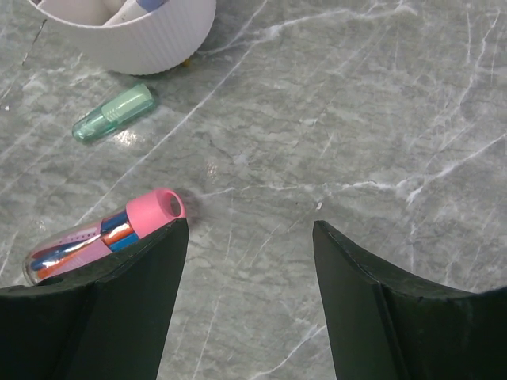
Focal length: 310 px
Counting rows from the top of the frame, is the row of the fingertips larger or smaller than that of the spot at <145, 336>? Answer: smaller
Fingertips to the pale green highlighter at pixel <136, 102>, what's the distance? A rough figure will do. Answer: 213 millimetres
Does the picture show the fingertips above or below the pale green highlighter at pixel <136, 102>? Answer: below
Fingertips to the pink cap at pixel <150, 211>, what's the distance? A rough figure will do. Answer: 138 millimetres
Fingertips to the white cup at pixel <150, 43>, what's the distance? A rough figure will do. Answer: 186 millimetres
